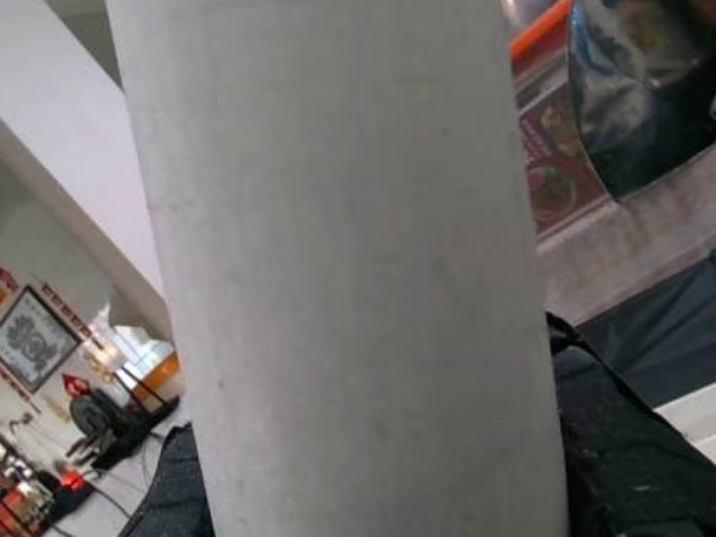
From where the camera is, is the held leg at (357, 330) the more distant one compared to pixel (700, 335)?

No

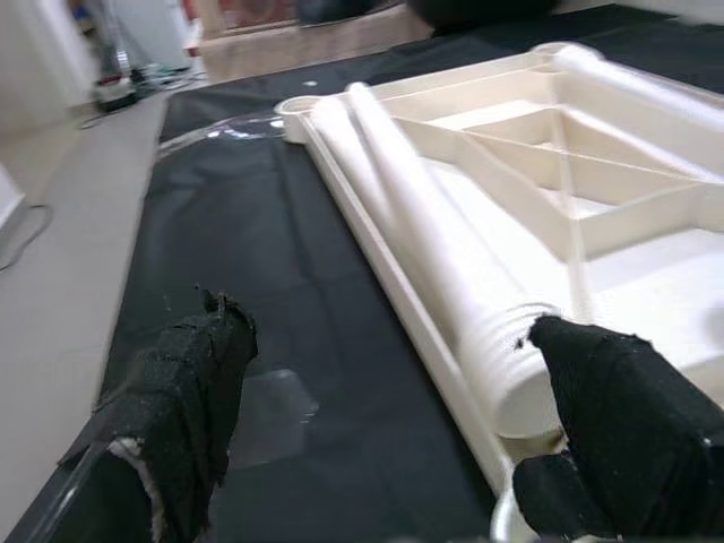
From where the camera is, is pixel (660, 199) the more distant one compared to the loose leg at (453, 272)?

Yes

